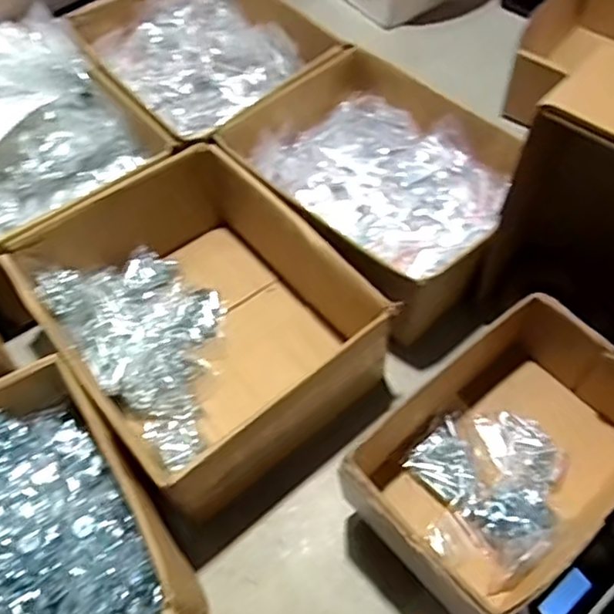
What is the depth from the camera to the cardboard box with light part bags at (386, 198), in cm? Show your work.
Opposite edges: (267, 98), (452, 308)
Real span across the line of sight ≈ 33.8 cm
Span in pixels = √((452 - 267)² + (308 - 98)²) = 280 px
Focal length ≈ 620 px
Depth = focal length × real span / span in pixels = 620 × 33.8 / 280 = 74.8 cm
